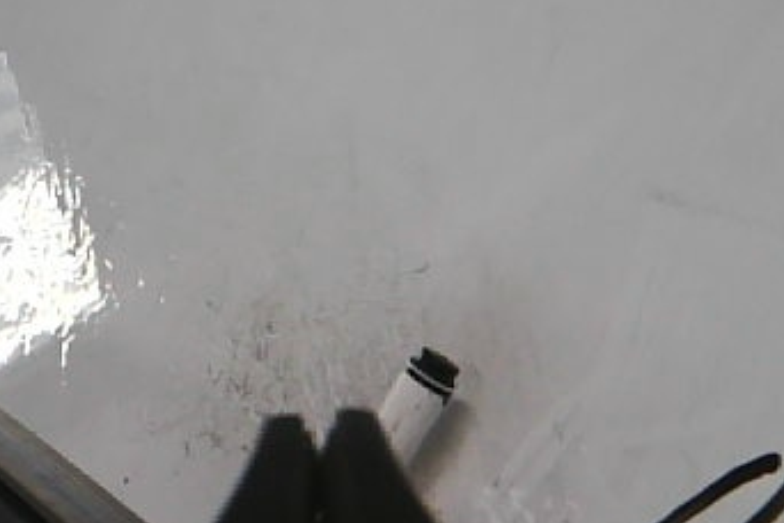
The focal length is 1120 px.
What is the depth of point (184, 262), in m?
0.46
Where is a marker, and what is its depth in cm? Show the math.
Pixel: (416, 402)
Opposite edges: (389, 386), (439, 419)
Apparent size = √((439 - 389)² + (419 - 386)²) = 60 px
Physical size ≈ 1.9 cm
Distance = focal length × physical size / apparent size = 1120 × 1.9 / 60 = 35.5 cm
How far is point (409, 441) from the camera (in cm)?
34.6
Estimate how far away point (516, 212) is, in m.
0.35
